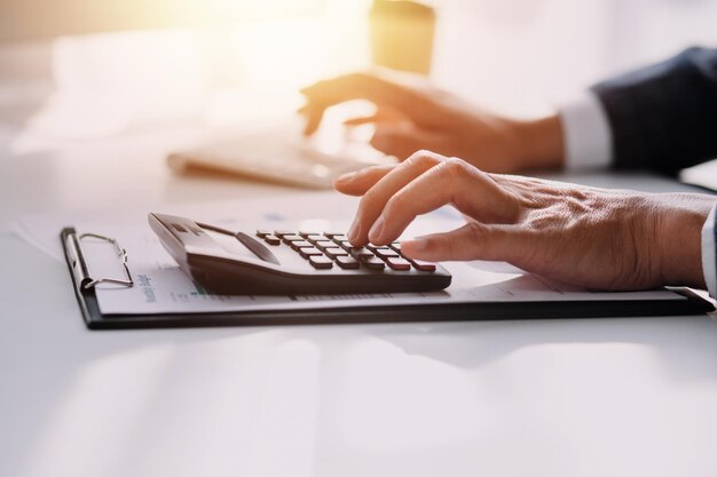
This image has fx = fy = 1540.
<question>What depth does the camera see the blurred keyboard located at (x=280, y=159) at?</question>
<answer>1.134 m.</answer>
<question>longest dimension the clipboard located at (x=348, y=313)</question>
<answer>0.303 m.</answer>
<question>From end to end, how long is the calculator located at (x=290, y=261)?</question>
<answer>0.144 m.</answer>
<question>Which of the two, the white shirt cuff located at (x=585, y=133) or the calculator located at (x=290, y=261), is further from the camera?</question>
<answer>The white shirt cuff.</answer>
